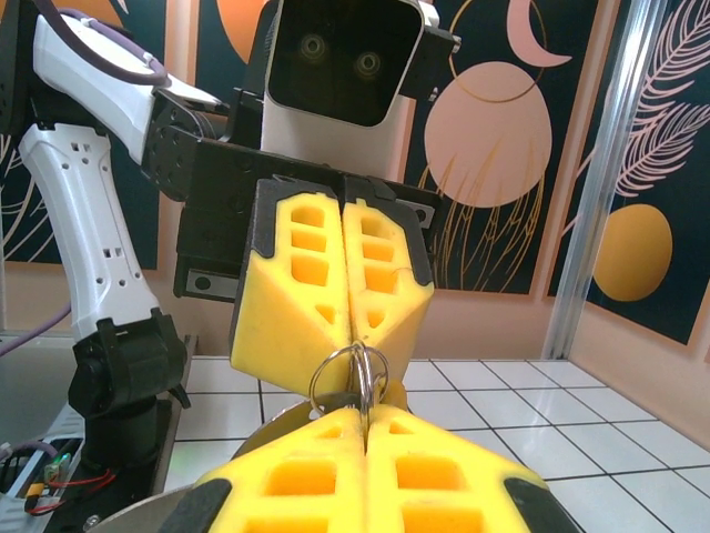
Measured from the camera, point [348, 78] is 5.7 inches away.
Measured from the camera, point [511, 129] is 31.1 inches away.
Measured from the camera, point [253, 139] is 9.8 inches away.
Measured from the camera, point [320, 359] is 3.9 inches away.
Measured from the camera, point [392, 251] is 5.1 inches away.
